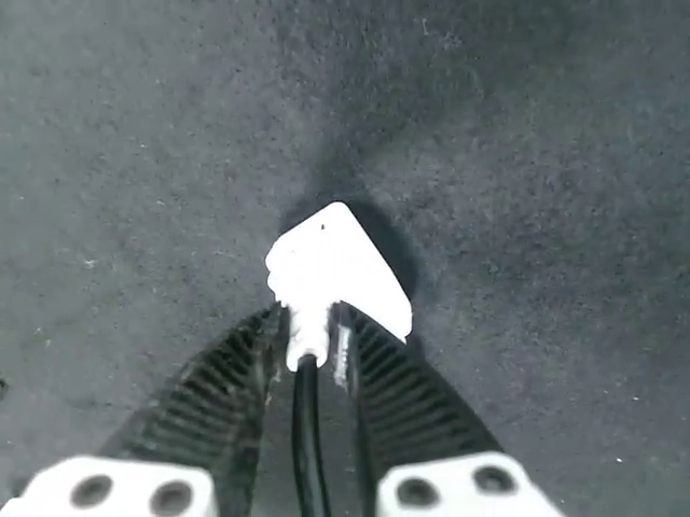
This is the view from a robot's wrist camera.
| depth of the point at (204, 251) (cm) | 18.1 |
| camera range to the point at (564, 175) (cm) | 15.5 |
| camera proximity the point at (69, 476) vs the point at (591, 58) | point at (69, 476) |
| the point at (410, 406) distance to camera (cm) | 9.3 |
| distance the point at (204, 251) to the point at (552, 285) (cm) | 12.6 |
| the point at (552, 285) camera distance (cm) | 17.3 |
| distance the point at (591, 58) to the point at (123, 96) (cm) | 14.2 |
